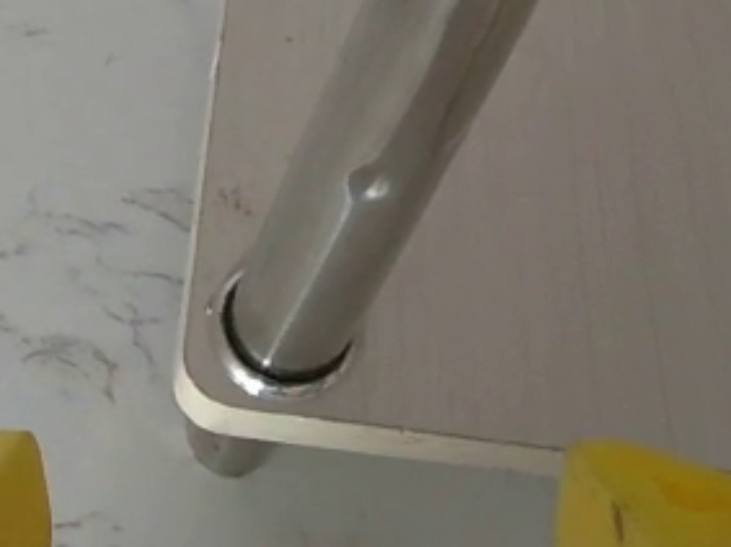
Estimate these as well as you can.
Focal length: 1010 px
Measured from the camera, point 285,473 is 10.4 inches away.
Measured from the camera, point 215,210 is 8.7 inches away.
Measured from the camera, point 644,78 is 10.9 inches away.
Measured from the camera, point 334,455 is 10.7 inches away.
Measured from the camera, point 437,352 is 8.7 inches away.
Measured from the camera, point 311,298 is 7.0 inches away.
